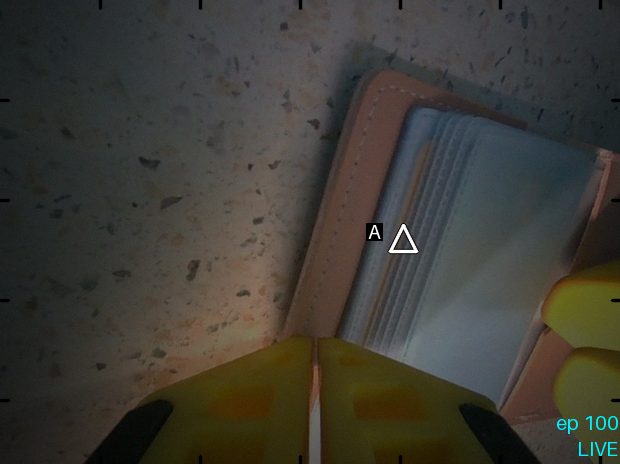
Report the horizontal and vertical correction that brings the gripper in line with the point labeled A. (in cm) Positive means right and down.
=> (+1.9, -2.6)
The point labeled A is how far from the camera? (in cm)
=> 9.0
